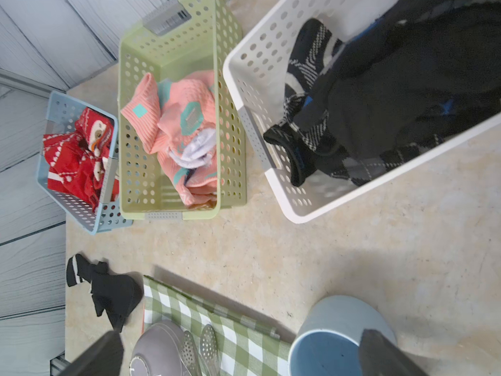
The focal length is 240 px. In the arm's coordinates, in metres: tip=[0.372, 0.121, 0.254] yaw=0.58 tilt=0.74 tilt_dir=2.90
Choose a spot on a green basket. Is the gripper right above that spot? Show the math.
Green basket: at (193, 48)
Spot straight below the gripper: (348, 251)
Gap right in the image: about -0.243 m
Gap up in the image: about 0.309 m
Image right, in the arm's axes = (cos(yaw), sin(yaw)) = (cos(0.58), sin(0.58)) = (0.836, 0.548)
Image up, in the arm's axes = (-sin(yaw), cos(yaw)) = (-0.548, 0.836)
Move = gap right * image right + gap up * image up = -0.243 * (0.836, 0.548) + 0.309 * (-0.548, 0.836) = (-0.372, 0.125) m
New position = tip + move = (0.372, 0.121) + (-0.372, 0.125) = (0.000, 0.246) m
Length of the move = sqrt((-0.372)^2 + 0.125^2) = 0.392 m
Lined up (within 0.02 m)? 0.392 >= 0.02, so no
